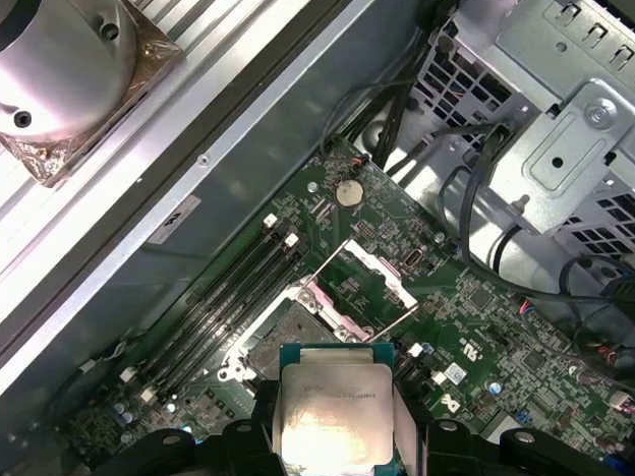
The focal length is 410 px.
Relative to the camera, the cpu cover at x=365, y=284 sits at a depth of 297 mm.
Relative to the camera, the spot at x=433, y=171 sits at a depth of 317 mm.
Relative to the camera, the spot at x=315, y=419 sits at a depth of 151 mm.
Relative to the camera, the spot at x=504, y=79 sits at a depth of 228 mm.
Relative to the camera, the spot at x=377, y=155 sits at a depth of 313 mm.
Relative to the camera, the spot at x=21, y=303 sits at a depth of 149 mm.
